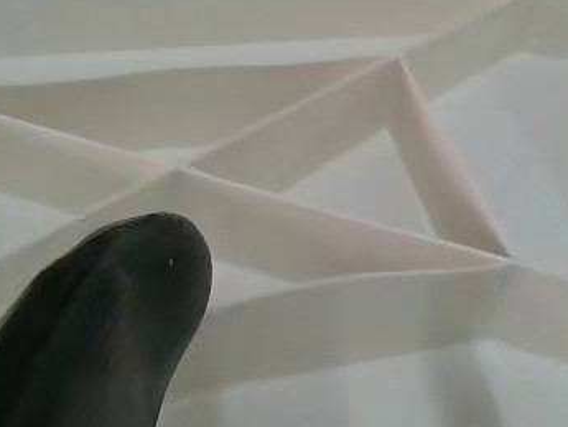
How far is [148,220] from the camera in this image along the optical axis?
95mm

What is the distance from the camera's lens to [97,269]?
0.08 m

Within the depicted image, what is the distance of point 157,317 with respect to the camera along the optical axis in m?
0.09

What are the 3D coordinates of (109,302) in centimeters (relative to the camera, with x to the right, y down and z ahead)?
(-1.8, 0.9, 7.4)

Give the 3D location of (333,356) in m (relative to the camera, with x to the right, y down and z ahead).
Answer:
(0.011, 0.032, 0.152)

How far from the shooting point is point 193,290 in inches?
3.88

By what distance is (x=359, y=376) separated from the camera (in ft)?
0.50

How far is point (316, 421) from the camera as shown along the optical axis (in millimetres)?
144

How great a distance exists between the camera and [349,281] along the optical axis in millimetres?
141

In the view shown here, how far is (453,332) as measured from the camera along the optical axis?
0.15 metres

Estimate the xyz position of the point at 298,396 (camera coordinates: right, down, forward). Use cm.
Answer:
(0.3, 4.0, 14.9)

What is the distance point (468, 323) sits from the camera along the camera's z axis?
15.4 cm
